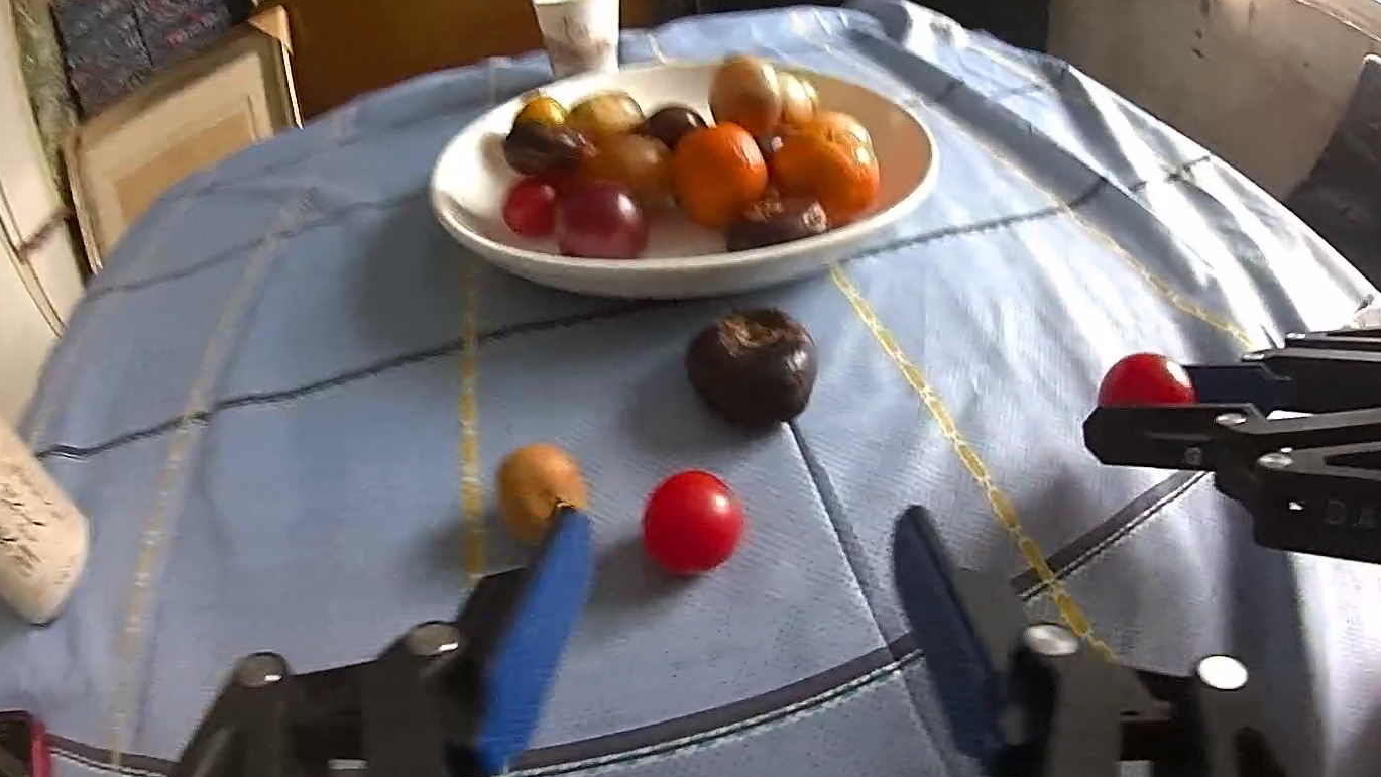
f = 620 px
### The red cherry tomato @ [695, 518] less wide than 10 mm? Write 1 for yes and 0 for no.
0

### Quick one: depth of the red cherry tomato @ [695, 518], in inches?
approx. 6.1 in

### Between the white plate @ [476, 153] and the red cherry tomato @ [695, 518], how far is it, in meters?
approx. 0.262 m

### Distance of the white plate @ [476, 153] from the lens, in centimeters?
approx. 31.3 cm

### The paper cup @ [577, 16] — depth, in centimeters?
approx. 41.6 cm

